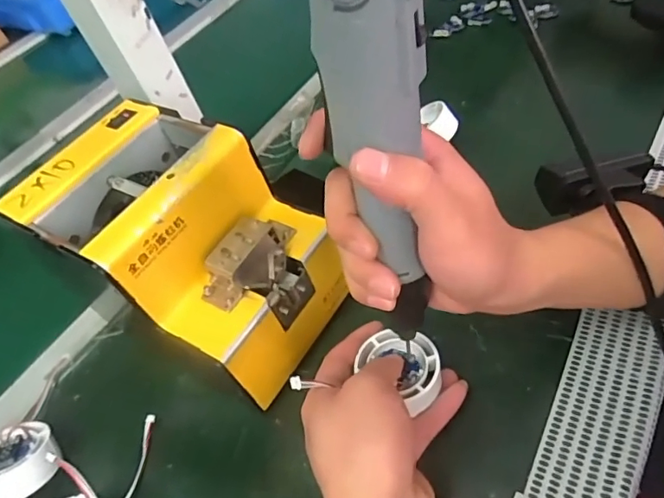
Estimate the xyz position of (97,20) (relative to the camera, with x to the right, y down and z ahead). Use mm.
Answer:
(-173, -170, 394)

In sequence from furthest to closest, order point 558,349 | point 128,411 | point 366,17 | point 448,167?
point 128,411, point 558,349, point 448,167, point 366,17

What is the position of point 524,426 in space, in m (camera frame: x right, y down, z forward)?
(0.122, 0.112, 0.316)

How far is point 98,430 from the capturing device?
0.394 meters

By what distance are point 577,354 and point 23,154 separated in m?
0.715

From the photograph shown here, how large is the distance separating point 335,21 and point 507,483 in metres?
0.270

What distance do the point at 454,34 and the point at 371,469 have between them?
567mm

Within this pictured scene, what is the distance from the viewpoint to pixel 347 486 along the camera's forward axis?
23.4 centimetres

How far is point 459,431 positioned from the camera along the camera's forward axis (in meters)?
0.324

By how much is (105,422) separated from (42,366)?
0.096 meters

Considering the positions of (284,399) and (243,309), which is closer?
(243,309)

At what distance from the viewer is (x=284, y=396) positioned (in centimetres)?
37.2

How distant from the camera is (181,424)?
37.8 cm

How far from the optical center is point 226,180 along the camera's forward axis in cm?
34.0

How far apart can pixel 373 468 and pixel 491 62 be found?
0.471 metres

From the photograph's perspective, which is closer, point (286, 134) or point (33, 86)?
point (286, 134)

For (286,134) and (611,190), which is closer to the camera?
(611,190)

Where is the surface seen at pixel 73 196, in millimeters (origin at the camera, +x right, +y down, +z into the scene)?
(-171, -35, 353)

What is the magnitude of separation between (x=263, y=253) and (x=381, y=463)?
0.157m

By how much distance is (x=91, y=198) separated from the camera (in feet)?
1.189

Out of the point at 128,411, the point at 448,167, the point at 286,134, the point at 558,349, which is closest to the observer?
the point at 448,167

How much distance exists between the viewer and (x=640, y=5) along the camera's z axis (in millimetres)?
479

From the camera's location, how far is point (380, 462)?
0.777ft
